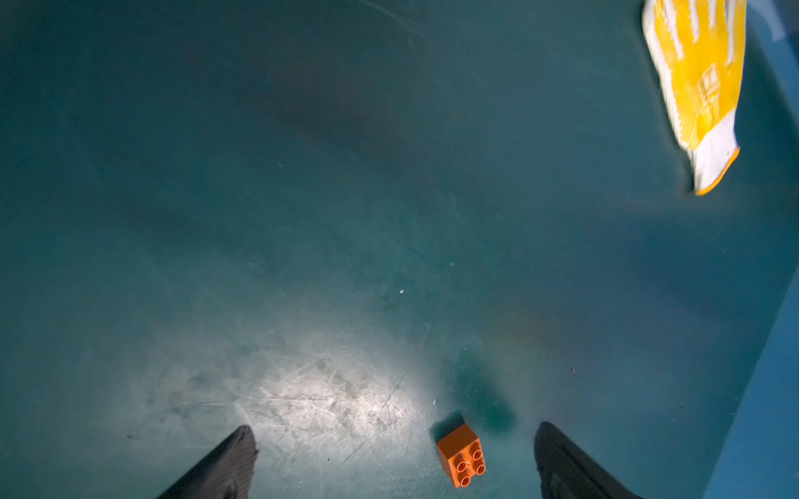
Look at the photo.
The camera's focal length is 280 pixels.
closer to camera (the orange brick vs the yellow glove) = the orange brick
the orange brick width estimate = 37 millimeters
